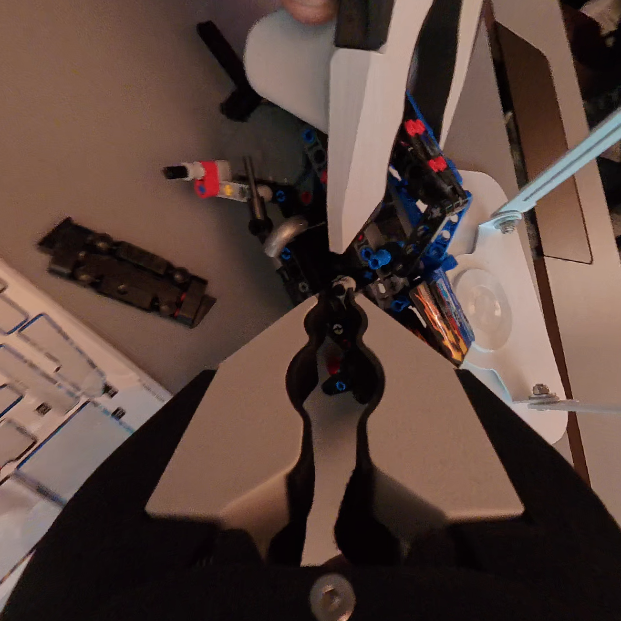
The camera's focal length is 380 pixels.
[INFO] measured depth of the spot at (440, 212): 5.4 inches
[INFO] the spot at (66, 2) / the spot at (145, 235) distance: 4.5 inches
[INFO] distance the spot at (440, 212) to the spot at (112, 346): 5.6 inches
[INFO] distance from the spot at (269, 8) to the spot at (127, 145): 5.6 inches
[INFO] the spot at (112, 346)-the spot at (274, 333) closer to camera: The spot at (274, 333)
